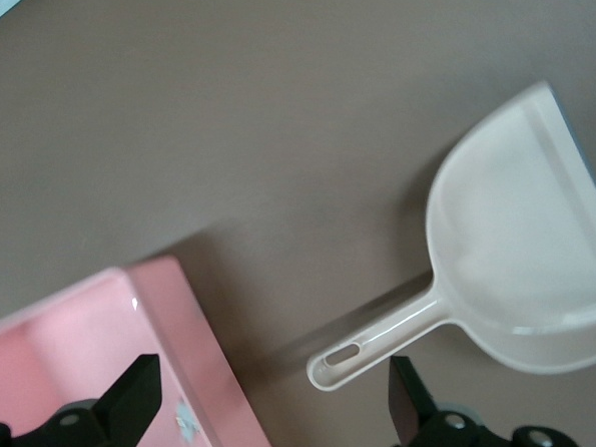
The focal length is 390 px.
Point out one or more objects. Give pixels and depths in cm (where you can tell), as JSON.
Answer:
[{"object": "bin", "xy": [87, 333], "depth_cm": 43.9}, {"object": "dustpan", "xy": [522, 252], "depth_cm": 35.9}, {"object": "whitish scrap", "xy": [184, 421]}]

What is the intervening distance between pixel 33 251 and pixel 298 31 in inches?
14.70

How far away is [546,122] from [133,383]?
1.240 feet

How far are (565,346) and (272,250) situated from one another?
29.0 cm

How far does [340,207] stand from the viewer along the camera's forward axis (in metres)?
0.381

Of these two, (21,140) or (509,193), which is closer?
(509,193)

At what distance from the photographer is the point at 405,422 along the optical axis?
0.411 feet

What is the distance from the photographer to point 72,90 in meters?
0.406

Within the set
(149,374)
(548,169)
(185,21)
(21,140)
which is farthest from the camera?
(21,140)

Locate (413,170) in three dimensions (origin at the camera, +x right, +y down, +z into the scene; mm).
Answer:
(109, -50, 367)

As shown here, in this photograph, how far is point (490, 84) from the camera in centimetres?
34.8

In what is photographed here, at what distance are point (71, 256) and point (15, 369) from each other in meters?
0.143

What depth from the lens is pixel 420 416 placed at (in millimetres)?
113

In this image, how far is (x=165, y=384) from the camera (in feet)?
1.424

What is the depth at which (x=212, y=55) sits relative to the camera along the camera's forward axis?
1.249ft

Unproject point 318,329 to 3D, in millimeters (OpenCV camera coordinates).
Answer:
(21, 110, 400)

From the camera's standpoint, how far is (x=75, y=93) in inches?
16.00

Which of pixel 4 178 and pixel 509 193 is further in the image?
pixel 4 178
